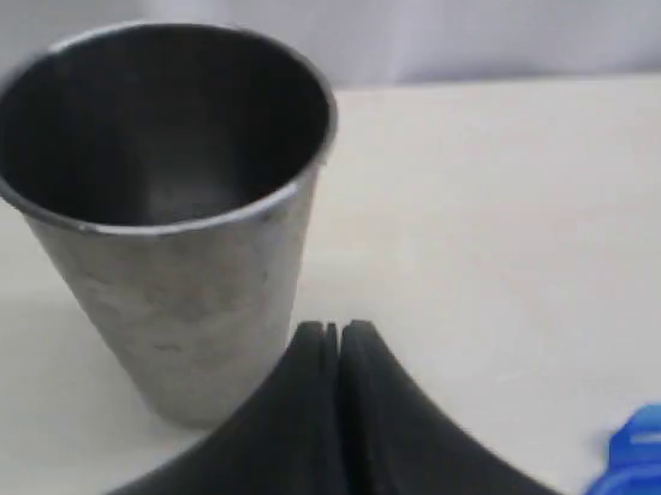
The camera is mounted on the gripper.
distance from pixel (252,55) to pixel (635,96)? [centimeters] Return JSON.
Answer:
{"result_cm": 37.0}
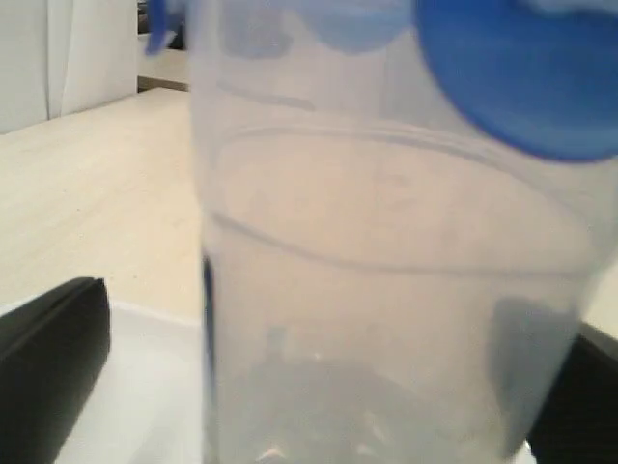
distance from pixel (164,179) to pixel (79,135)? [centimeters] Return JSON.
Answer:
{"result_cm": 14.6}
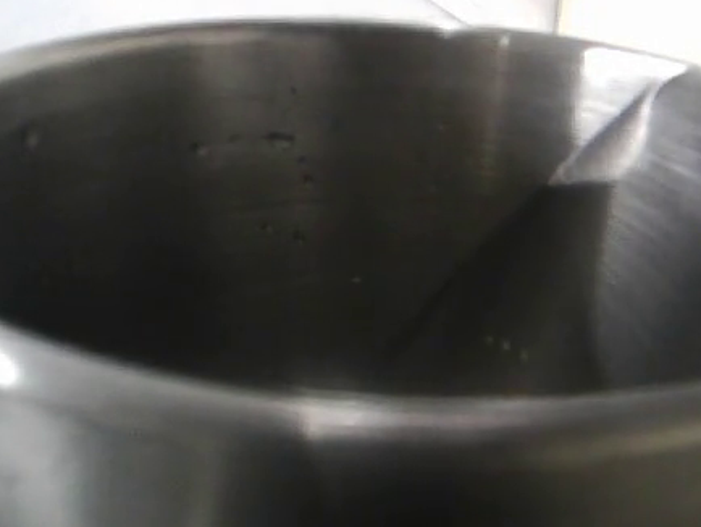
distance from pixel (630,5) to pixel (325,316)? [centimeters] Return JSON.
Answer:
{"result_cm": 61.9}
